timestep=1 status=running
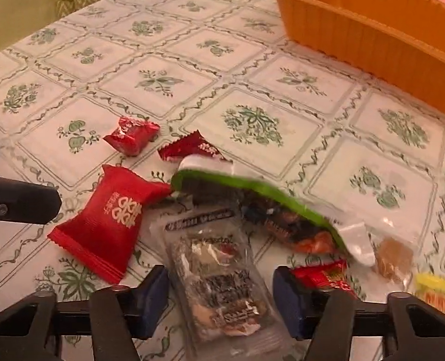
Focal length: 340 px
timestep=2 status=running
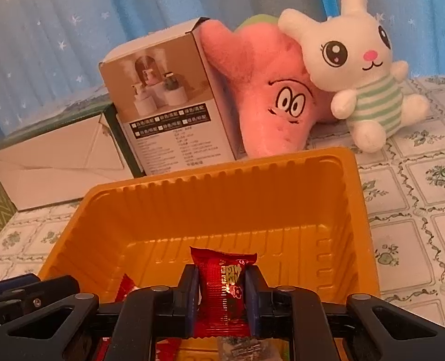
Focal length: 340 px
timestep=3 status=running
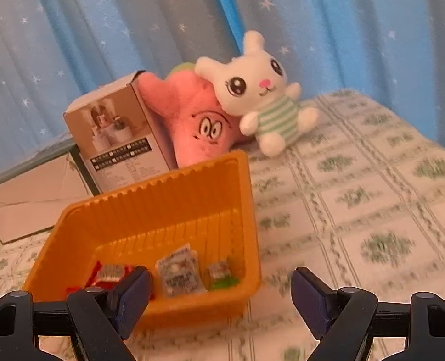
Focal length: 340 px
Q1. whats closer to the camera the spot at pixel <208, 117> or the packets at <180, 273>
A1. packets at <180, 273>

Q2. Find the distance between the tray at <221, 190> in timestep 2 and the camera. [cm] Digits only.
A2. 31.6

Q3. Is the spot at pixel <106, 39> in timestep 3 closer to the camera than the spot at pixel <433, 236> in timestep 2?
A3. no

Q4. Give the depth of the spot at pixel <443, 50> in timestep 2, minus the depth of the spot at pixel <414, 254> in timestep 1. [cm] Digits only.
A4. 32.8

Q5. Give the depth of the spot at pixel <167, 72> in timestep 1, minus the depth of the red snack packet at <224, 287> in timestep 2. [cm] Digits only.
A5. 17.3

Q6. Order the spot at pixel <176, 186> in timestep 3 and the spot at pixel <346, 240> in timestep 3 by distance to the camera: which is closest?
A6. spot at pixel <346, 240> in timestep 3

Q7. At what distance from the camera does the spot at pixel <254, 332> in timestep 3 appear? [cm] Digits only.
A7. 27.5

